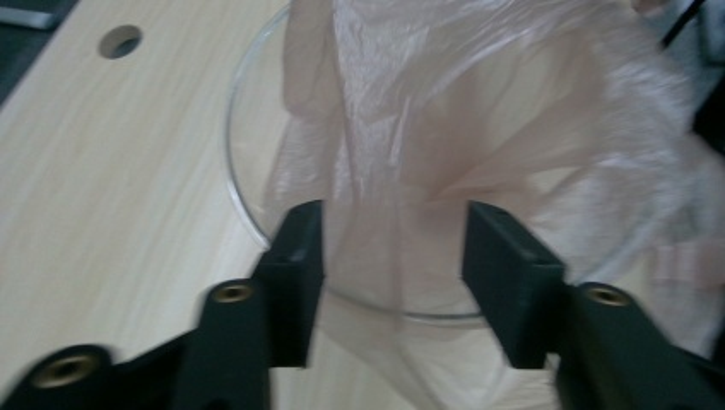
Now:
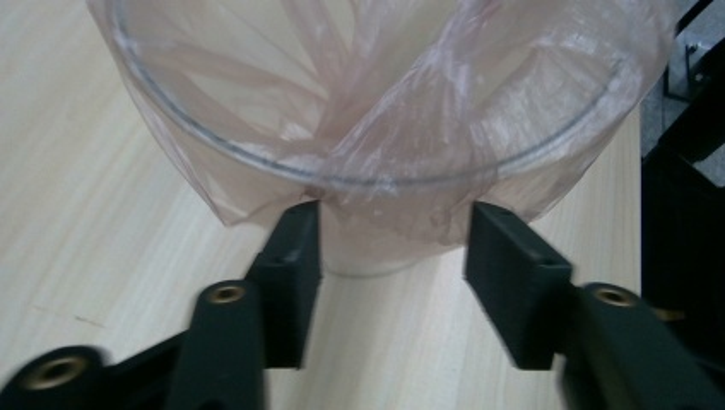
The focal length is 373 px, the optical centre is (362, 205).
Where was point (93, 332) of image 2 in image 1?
hidden
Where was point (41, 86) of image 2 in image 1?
[104, 160]
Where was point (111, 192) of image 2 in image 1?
[168, 246]
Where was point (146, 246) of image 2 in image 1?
[200, 290]
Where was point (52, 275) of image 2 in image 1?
[130, 321]
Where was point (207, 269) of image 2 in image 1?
hidden
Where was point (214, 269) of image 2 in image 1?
hidden
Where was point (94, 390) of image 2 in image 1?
on the gripper
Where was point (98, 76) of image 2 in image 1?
[147, 145]
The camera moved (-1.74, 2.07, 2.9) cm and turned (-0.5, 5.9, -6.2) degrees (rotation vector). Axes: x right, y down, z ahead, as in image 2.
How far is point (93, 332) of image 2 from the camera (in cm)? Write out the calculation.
In image 1: hidden, so can't triangulate
Depth by eye ≈ 21.9 cm
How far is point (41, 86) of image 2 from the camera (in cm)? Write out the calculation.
In image 1: (104, 160)
Lens distortion: small
With the camera's turn undone = (104, 160) rotated by (0.5, -5.9, 6.2) degrees = (50, 121)
Disparity in y = 121 - 86 = 35 px
Pixels from centre = 121 - 205 = -84 px
Depth = (focal length × move down - pixels from centre × move ahead) / disparity = (373 × 2.07 - (-84) × 2.9) / 35 = (772.11 - (-243.6)) / 35 = 1015.71 / 35 = 29.0 cm
